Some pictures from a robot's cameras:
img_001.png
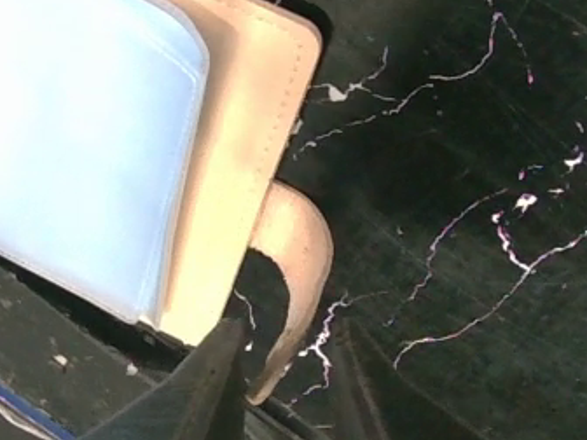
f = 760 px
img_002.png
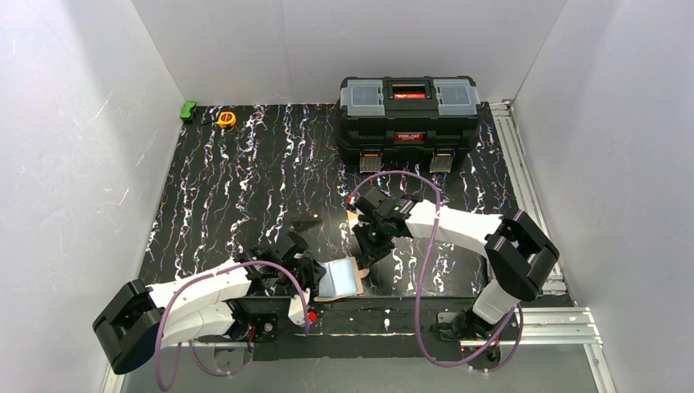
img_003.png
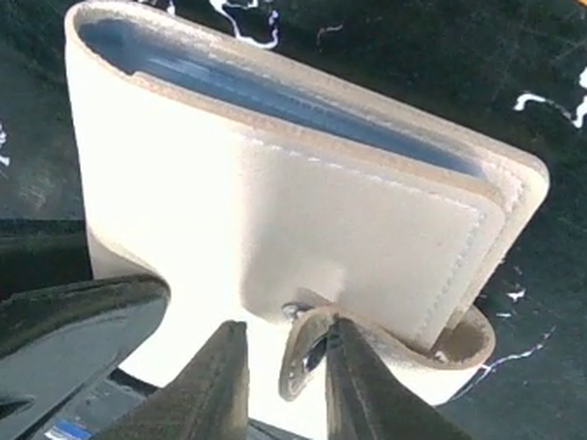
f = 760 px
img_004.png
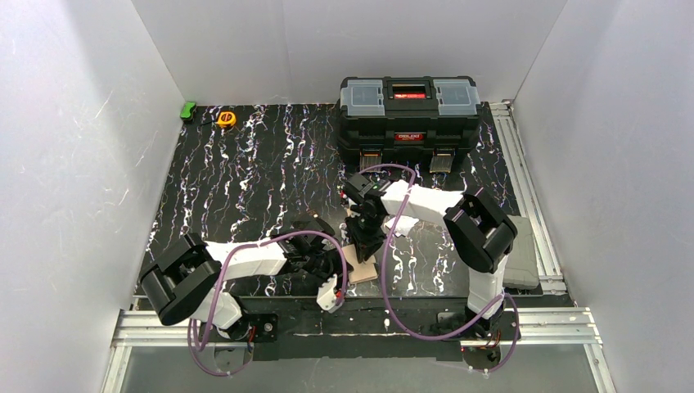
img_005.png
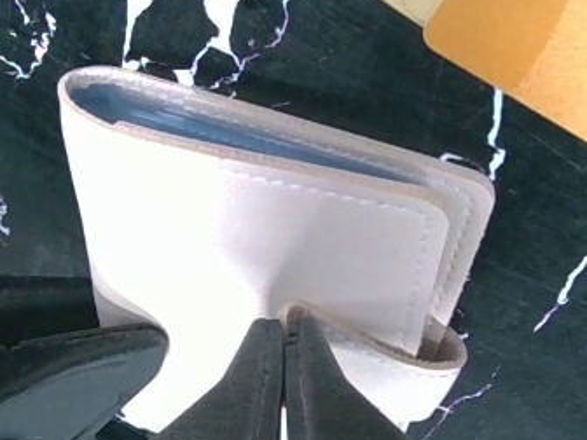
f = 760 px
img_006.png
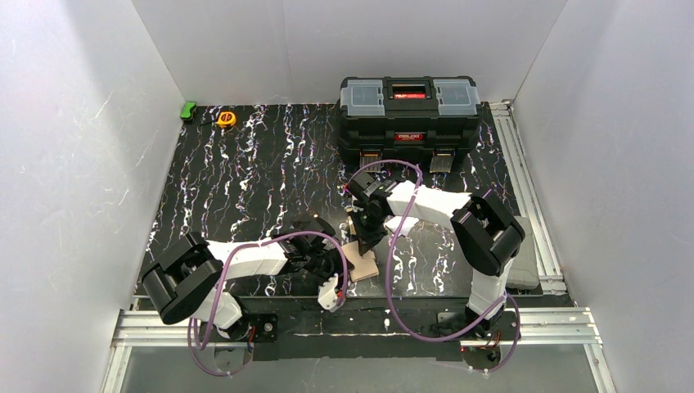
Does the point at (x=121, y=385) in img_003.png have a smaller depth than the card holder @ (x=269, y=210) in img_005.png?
no

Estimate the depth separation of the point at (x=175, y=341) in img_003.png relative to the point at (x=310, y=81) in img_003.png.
~6.1 cm

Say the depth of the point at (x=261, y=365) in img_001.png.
~21.4 cm

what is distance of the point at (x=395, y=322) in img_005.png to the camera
~14.8 cm

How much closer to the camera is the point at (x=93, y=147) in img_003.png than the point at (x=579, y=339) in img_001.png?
3.8 cm

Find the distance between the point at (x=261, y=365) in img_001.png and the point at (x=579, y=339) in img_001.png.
~8.7 cm

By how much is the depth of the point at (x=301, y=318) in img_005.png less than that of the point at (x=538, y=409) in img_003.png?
3.0 cm

